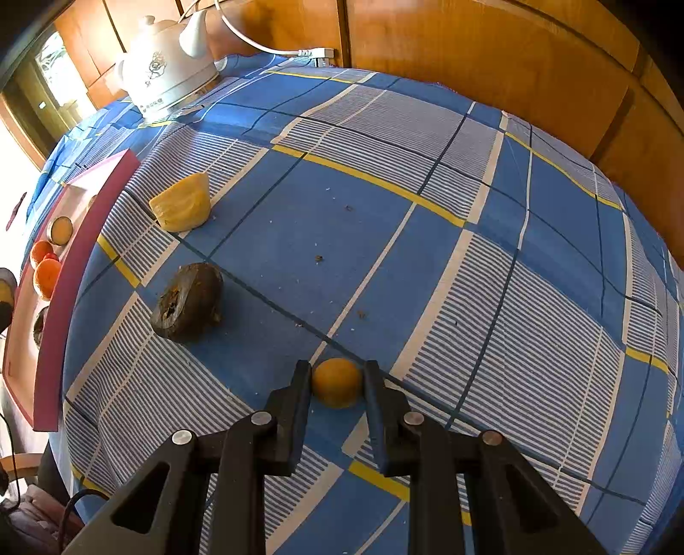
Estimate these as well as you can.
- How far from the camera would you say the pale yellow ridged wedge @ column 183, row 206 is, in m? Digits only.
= 0.147
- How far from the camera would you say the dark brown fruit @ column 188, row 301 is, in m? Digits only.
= 0.113
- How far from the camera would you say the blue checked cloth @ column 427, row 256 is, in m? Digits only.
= 0.147
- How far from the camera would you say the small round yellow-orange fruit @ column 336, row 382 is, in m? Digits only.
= 0.108
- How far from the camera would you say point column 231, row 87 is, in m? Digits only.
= 0.273
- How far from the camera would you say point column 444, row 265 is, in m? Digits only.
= 0.144
